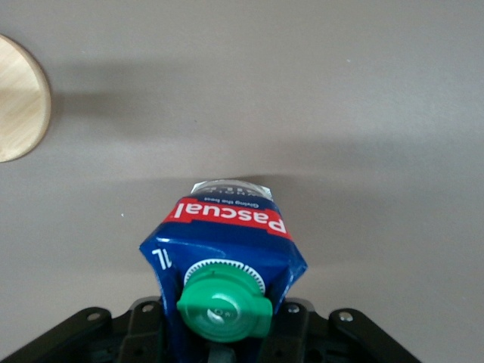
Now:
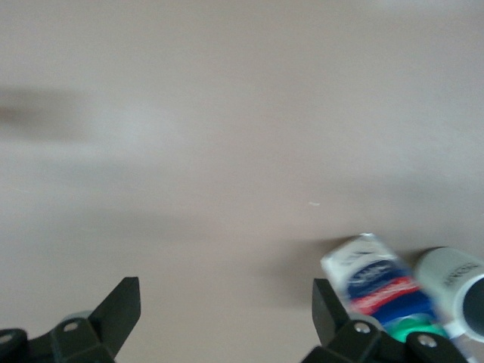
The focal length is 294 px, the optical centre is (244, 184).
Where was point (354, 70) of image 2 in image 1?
out of view
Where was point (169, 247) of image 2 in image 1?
[342, 270]
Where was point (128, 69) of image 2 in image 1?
[276, 14]
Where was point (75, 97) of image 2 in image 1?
[193, 64]
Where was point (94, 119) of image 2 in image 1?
[226, 95]
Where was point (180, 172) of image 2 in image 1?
[358, 165]
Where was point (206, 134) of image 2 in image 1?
[396, 108]
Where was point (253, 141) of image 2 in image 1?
[462, 112]
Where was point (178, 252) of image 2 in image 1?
[354, 275]
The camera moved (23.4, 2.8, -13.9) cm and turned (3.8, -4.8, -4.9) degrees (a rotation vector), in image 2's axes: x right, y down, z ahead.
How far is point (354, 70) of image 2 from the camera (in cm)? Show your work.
Match in image 1: out of view, so can't triangulate
Depth by eye ≈ 39.6 cm
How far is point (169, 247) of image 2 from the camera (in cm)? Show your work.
Match in image 1: (342, 270)
Lens distortion: small
With the camera's turn undone = (342, 270) rotated by (-3.8, 4.8, 4.9) degrees = (364, 304)
Parallax in x = 364 − 169 = 195 px
Pixels from centre = 364 − 244 = 120 px
Depth = (focal length × move right − pixels from centre × move ahead) ÷ parallax = (294 × 23.4 − 120 × (-13.9)) ÷ 195 = (6879.6 − (-1668)) ÷ 195 = 8547.6 ÷ 195 = 43.8 cm
